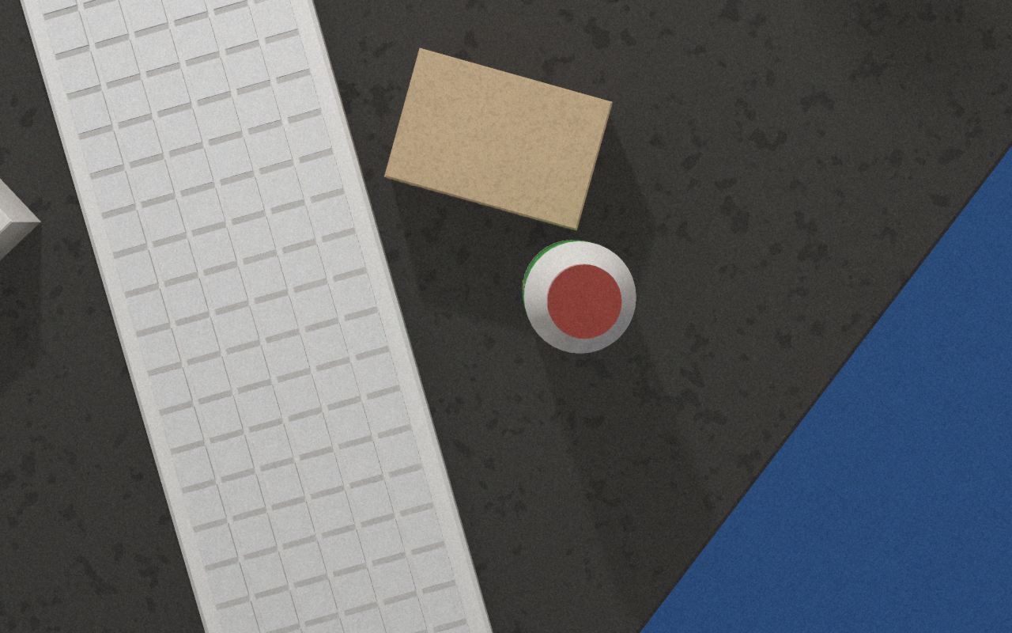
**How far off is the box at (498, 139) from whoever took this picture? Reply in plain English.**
I'd say 0.808 m.

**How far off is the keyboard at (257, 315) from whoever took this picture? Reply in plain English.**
I'd say 0.846 m.

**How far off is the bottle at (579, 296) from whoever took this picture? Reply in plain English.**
I'd say 0.730 m.

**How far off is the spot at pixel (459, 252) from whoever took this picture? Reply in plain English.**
I'd say 0.859 m.

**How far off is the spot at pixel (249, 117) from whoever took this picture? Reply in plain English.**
I'd say 0.839 m.

